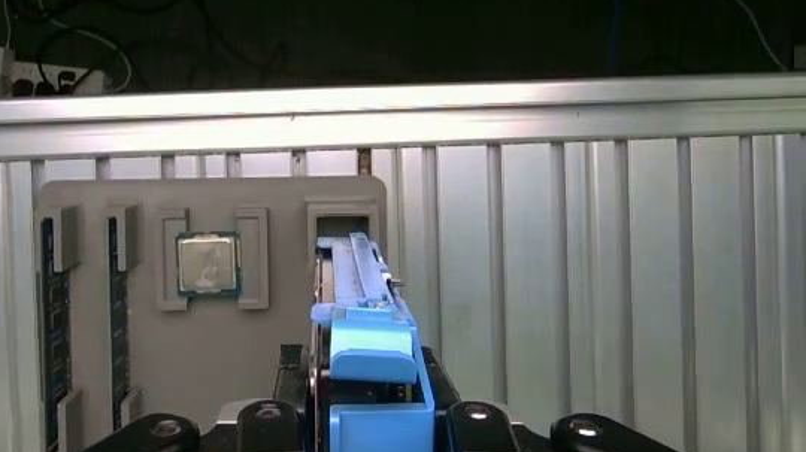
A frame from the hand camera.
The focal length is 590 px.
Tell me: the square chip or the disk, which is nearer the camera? The disk.
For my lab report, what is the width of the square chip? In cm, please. 3.6 cm.
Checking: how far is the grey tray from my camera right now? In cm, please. 35.5 cm.
